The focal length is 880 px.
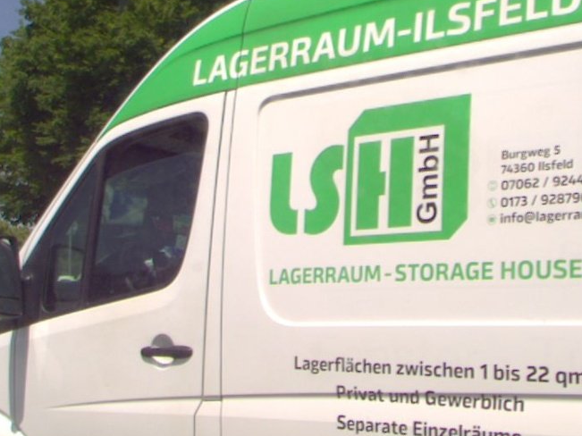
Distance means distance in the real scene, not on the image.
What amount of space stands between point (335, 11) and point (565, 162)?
99 centimetres

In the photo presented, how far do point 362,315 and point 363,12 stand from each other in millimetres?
998

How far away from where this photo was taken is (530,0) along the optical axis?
104 inches

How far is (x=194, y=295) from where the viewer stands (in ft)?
10.4

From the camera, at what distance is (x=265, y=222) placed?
10.1 feet

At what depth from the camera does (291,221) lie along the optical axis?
3.02m

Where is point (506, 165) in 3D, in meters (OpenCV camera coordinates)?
(0.63, -0.14, 2.56)

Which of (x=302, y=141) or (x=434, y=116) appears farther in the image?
(x=302, y=141)

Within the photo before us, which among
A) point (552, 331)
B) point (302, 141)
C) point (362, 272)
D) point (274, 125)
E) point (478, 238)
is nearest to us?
point (552, 331)

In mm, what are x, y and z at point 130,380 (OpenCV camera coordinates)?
(-618, 603, 3353)

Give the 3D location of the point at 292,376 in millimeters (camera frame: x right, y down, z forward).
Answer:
(7, 509, 2900)

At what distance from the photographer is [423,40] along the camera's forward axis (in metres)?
2.85

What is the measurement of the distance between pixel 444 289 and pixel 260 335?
0.69 m

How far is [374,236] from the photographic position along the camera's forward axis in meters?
2.82

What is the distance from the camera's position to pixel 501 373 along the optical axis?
2493mm

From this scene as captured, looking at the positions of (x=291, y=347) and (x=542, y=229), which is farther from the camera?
(x=291, y=347)

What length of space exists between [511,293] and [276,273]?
84cm

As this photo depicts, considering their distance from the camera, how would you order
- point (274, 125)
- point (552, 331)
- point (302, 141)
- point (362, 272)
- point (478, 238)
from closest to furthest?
1. point (552, 331)
2. point (478, 238)
3. point (362, 272)
4. point (302, 141)
5. point (274, 125)

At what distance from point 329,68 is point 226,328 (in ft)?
3.07

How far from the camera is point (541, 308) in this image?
2.49 m

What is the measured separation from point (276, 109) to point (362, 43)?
0.39 metres

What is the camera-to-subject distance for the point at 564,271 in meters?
2.47
